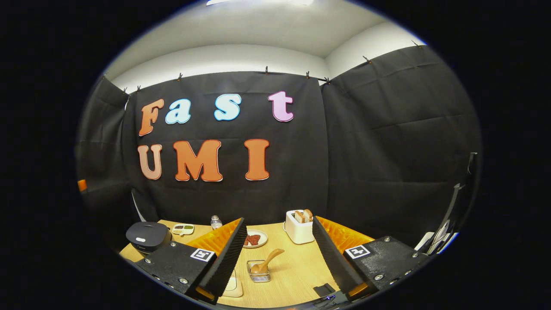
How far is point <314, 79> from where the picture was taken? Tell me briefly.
Maybe 105.4 cm.

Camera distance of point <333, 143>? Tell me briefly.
Maybe 97.8 cm.

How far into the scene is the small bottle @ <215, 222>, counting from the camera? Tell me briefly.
62.0 cm or so.

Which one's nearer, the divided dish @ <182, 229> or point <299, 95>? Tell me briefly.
the divided dish @ <182, 229>

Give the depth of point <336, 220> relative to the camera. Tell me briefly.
I'd say 85.8 cm.

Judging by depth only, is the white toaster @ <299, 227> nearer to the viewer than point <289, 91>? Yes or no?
yes

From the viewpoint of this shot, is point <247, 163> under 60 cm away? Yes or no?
no

